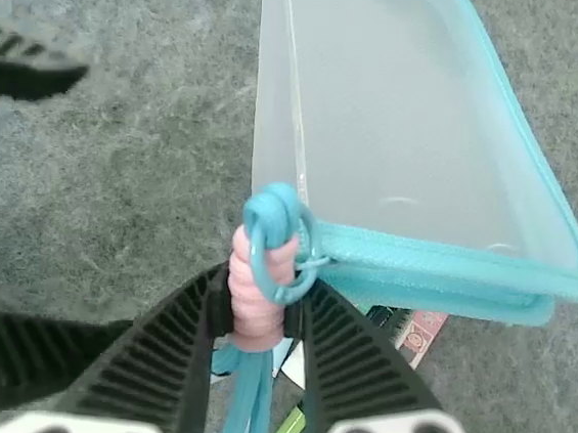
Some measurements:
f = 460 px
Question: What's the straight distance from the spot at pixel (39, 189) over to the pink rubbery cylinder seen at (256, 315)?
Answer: 170 mm

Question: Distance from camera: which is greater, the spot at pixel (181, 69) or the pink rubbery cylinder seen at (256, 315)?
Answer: the spot at pixel (181, 69)

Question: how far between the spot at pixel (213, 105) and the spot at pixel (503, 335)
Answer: 210 mm

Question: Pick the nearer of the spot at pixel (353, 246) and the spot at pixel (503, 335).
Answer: the spot at pixel (353, 246)

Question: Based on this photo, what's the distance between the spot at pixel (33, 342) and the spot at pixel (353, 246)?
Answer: 88 mm

